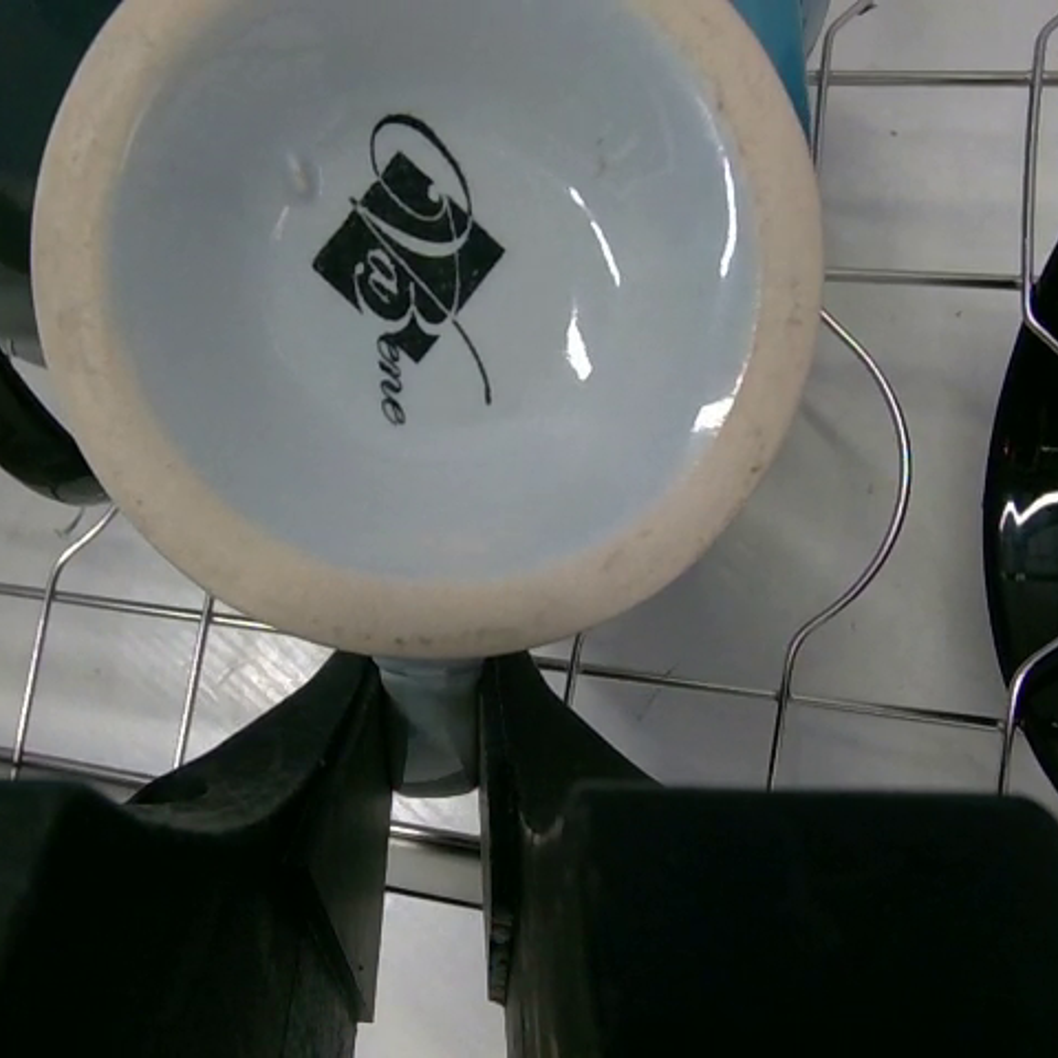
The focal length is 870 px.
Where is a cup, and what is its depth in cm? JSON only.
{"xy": [430, 292], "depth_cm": 9.3}
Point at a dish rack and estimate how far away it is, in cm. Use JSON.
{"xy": [435, 860], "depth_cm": 21.3}
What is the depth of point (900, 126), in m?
0.21
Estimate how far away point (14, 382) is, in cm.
13.3
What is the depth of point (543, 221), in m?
0.09
